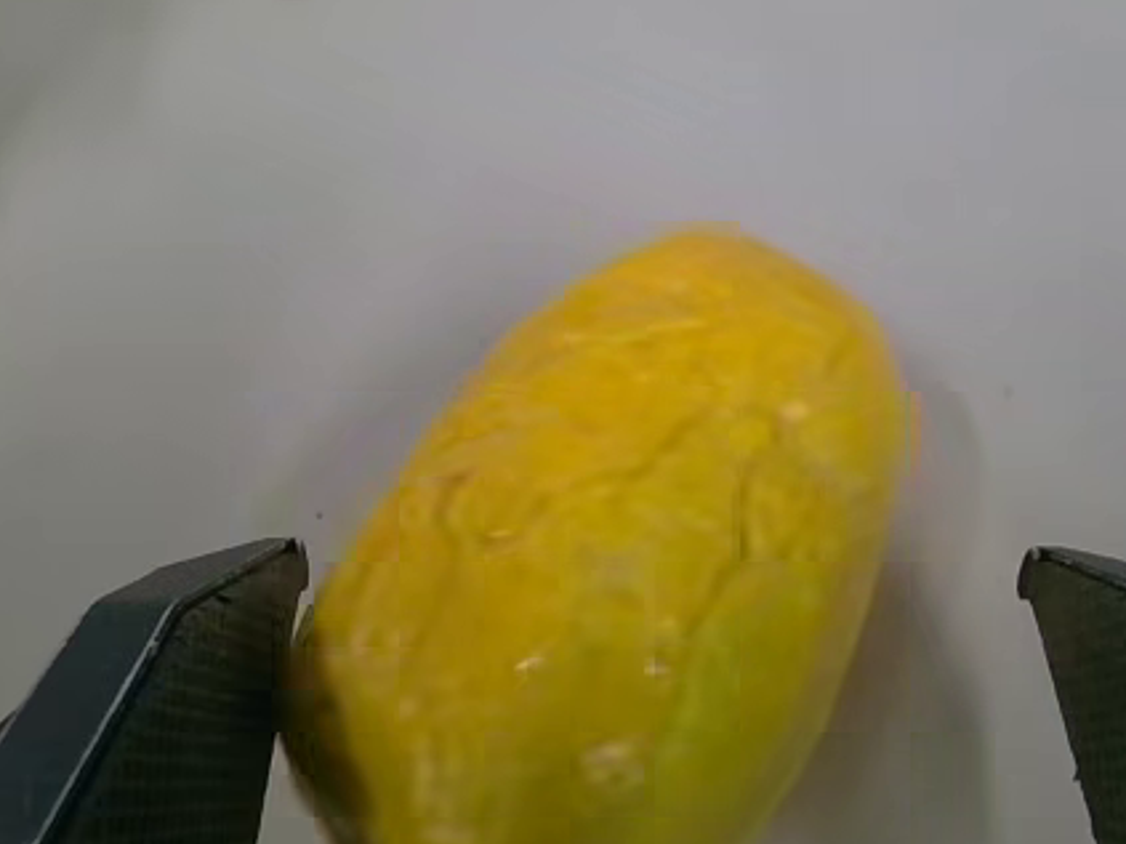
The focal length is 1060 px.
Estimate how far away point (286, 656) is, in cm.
9.0
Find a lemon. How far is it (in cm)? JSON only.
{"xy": [613, 603], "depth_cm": 7.7}
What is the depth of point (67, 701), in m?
0.07
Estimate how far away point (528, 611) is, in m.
0.08
